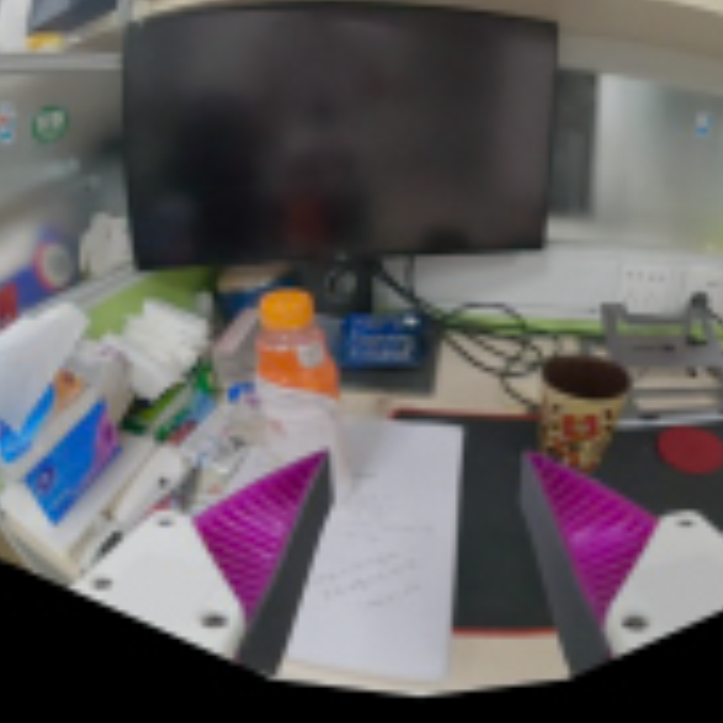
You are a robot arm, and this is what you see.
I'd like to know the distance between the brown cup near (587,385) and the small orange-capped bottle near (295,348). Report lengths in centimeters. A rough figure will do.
30 centimetres
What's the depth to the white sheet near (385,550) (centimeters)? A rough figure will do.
36 centimetres
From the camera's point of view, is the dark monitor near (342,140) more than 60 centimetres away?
no
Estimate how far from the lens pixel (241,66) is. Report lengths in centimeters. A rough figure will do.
45 centimetres
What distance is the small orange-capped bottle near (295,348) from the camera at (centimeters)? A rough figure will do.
34 centimetres
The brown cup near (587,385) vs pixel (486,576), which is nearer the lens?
pixel (486,576)
